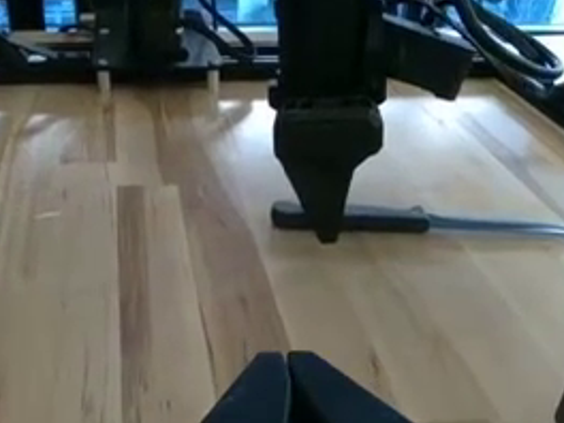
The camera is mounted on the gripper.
Prompt: In terms of distance to the camera, which is greater: the point at 139,163 or the point at 306,169?
Response: point at 139,163

Prompt: What is the depth value of the point at 526,99? Answer in cm. Leave out the unit.
Response: 73.3

Prompt: Depth estimate for the point at 191,50, please. Answer in cm. Leave out the unit.
Response: 71.2

Prompt: How far does the point at 231,261 lie from the point of view of this shot? Answer in cm. Leave out the unit.
Response: 43.0

Prompt: How far apart, point to point, are the point at 60,22 and the point at 231,261? Answer in cm. Leave out the unit.
Response: 66.5

Prompt: From the camera, how far is the point at 253,41? Answer in cm. Leave out the unit.
Response: 77.8

